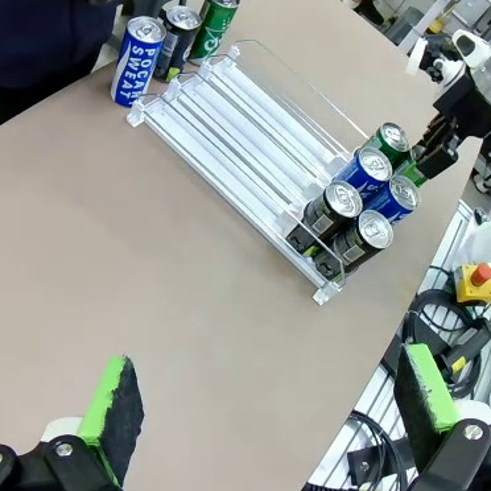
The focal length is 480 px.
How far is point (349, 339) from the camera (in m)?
0.631
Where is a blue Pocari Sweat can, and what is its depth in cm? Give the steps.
Location: (368, 170)
Opposite edges: (351, 161), (384, 185)
Span in pixels = √((384 - 351)² + (185 - 161)²) = 41 px
Real span ≈ 5.3 cm
Distance from the camera = focal length · real span / span in pixels = 480 · 5.3 / 41 = 62.0 cm
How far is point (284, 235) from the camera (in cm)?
66.2
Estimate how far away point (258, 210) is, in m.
0.664
